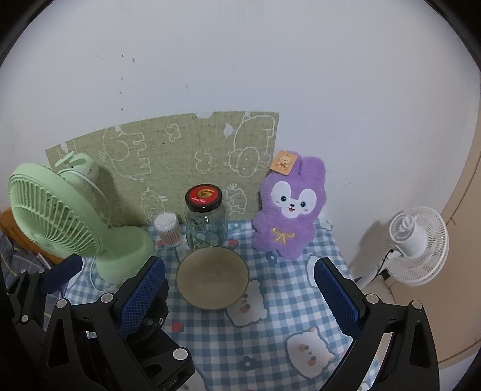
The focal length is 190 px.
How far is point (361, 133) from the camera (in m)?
0.339
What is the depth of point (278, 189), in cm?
34.7
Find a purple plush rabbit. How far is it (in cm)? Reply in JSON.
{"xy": [293, 198], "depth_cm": 33.8}
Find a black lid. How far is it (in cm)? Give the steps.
Location: (203, 198)
Endpoints: (185, 198), (222, 198)
Size in pixels = 222 − 185 = 37 px
Actual size ≈ 7.0 cm
Distance = focal length × actual size ÷ size in pixels = 190 × 7.0 ÷ 37 = 35.9 cm
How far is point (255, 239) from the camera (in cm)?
40.3
